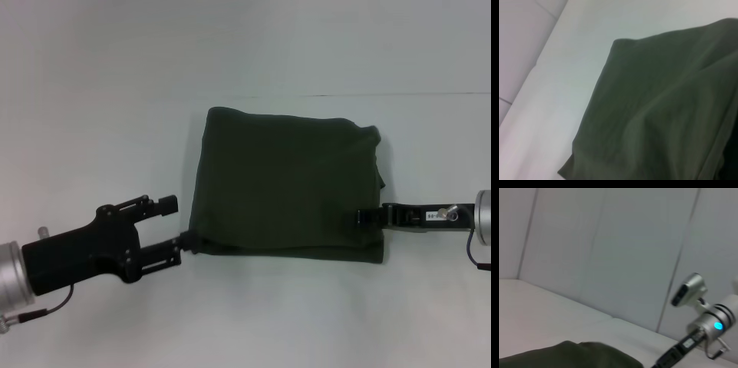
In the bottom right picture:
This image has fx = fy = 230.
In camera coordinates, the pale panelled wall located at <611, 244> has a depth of 96 cm.
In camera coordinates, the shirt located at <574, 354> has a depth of 49 cm.
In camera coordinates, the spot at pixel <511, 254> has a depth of 110 cm.
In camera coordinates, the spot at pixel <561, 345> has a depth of 53 cm.
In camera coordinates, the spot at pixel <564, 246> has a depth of 106 cm.
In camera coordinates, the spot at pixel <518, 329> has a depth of 58 cm.
